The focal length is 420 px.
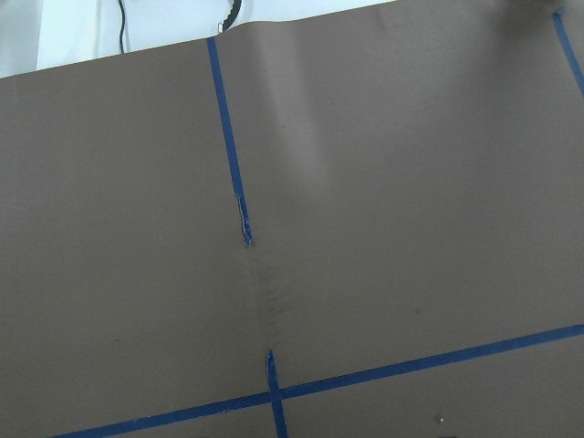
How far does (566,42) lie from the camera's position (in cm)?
48.5

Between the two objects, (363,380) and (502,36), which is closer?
(363,380)

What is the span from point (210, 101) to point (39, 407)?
35.7cm

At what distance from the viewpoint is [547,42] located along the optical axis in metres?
0.487

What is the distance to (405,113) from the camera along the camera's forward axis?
0.471 m

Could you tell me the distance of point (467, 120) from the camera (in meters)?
0.467

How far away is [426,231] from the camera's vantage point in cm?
43.7

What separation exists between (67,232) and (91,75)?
7.44 inches

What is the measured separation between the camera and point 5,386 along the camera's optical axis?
1.349 ft

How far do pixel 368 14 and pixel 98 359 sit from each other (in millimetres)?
482

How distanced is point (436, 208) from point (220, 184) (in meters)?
0.230

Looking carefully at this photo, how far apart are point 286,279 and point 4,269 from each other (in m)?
0.295

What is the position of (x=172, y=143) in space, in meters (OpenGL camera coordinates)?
(-0.134, 0.086, -0.471)

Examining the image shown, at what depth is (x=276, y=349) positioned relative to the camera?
1.354 feet

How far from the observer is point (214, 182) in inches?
18.03

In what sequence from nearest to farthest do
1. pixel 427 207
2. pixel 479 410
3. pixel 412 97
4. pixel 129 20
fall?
pixel 479 410, pixel 427 207, pixel 412 97, pixel 129 20

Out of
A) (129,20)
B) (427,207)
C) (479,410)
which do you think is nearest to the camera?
(479,410)

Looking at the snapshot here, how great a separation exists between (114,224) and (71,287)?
77 mm

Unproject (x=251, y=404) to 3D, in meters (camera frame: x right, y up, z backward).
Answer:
(-0.039, -0.173, -0.401)

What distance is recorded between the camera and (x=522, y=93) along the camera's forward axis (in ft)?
1.549

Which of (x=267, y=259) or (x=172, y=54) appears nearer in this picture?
(x=267, y=259)

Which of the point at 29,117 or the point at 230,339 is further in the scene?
the point at 29,117

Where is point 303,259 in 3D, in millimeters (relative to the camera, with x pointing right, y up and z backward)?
(11, -39, -434)
